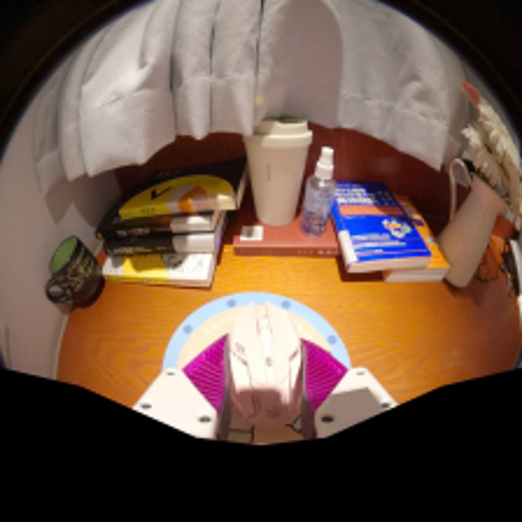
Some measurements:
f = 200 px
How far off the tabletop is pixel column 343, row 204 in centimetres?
4.9 cm.

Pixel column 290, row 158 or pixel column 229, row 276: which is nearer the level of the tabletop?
Pixel column 229, row 276.

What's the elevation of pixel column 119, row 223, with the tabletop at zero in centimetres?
7.0 cm.

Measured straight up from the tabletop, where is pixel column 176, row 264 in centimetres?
2.6 cm.

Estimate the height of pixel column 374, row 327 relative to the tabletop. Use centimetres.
0.0 cm.

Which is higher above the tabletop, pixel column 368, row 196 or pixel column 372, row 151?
Pixel column 372, row 151.

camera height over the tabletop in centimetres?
23.3 cm.

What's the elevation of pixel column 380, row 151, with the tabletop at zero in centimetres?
13.4 cm.

